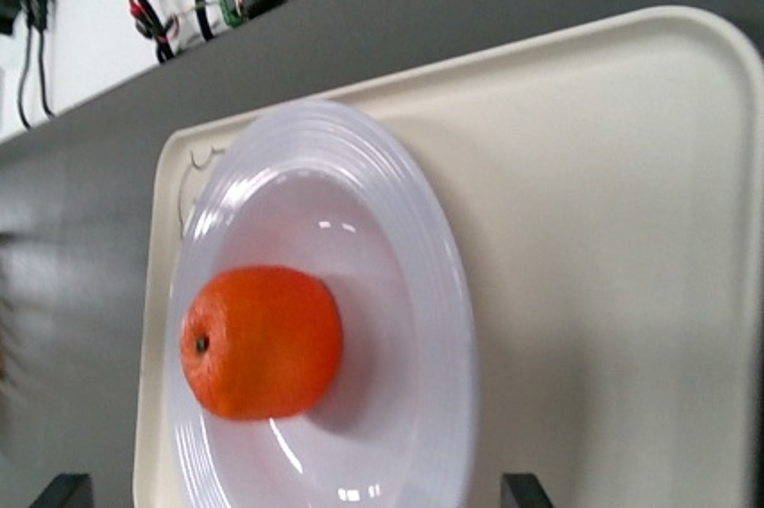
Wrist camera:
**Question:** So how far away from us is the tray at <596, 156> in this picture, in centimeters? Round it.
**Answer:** 22

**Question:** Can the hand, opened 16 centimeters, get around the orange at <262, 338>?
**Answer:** yes

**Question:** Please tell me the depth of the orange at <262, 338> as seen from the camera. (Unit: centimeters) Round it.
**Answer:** 25

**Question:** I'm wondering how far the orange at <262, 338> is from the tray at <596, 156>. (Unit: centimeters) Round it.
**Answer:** 13

